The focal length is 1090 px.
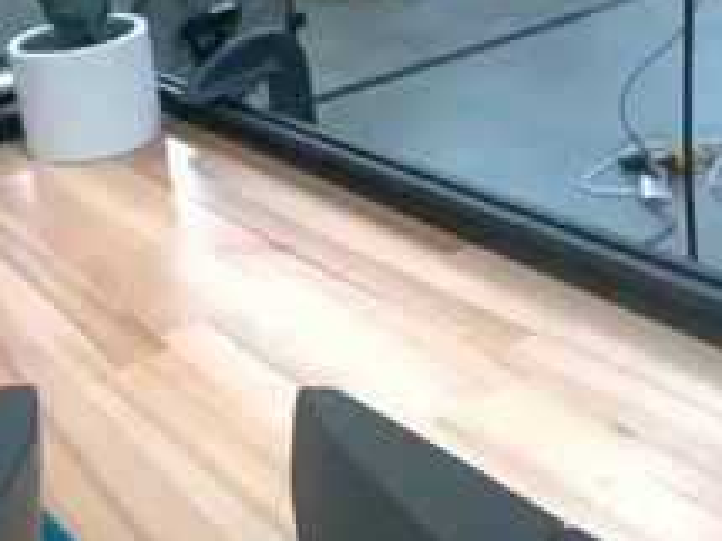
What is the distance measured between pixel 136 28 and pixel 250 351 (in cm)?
31.0

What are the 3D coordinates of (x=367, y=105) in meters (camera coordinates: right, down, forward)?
(0.004, -0.461, 3.152)

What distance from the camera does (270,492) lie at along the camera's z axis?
38.0 cm

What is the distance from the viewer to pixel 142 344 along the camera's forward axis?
47.3 centimetres

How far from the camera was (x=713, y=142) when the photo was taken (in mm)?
2722

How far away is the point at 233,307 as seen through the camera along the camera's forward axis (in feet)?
1.628

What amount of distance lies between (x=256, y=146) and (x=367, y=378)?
272 millimetres

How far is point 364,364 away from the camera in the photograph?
1.475 feet

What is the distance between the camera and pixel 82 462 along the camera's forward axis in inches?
15.70

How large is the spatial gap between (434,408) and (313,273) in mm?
123

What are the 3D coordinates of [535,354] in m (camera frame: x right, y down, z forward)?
(0.063, 0.032, 0.448)

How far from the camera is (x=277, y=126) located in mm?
675

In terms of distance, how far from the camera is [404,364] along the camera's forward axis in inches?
17.65

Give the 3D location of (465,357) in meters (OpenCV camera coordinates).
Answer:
(0.037, 0.034, 0.448)

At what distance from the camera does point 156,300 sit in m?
0.508
